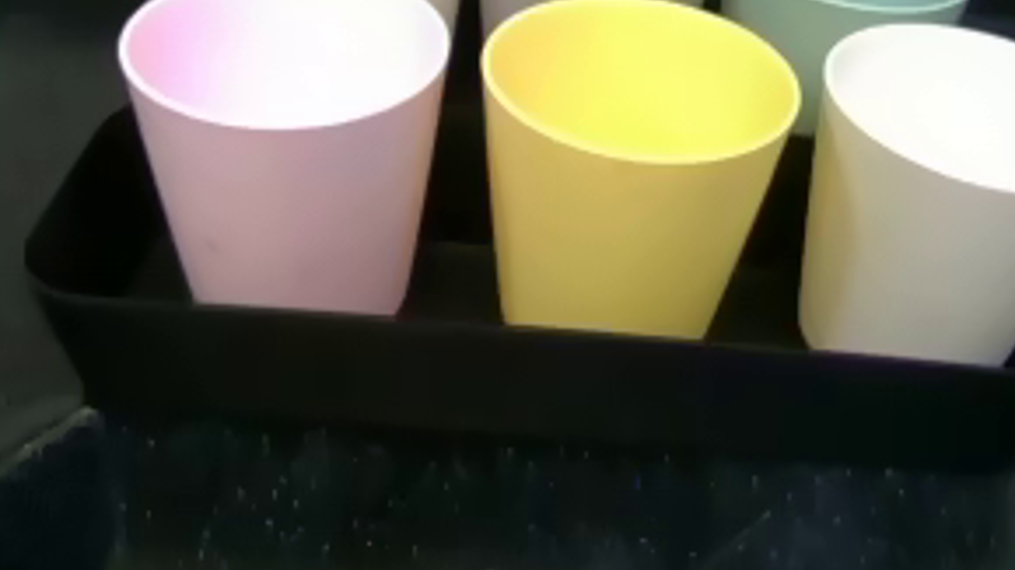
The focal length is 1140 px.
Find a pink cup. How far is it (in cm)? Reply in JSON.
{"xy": [281, 54], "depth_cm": 30.0}
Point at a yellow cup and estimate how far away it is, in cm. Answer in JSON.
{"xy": [638, 89], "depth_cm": 31.2}
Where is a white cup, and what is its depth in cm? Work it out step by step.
Pixel: (974, 145)
Opposite edges: (952, 363), (988, 36)
Size in the image = sqrt((988 - 952)**2 + (363 - 36)**2) = 329 px
Real size ~ 8.9 cm
Distance from the camera = focal length * real size / size in the image = 1140 * 8.9 / 329 = 30.8 cm
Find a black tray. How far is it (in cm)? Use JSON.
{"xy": [428, 368], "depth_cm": 27.1}
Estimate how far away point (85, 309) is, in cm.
25.9
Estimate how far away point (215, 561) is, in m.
0.250
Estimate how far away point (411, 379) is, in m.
0.273
